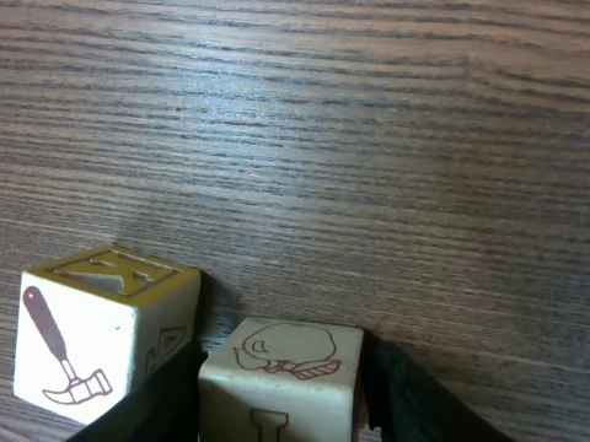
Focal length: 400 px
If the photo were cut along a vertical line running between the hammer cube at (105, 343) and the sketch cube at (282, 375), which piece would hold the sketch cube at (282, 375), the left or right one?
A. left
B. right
B
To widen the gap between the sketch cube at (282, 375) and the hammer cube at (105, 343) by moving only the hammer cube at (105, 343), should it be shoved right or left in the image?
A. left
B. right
A
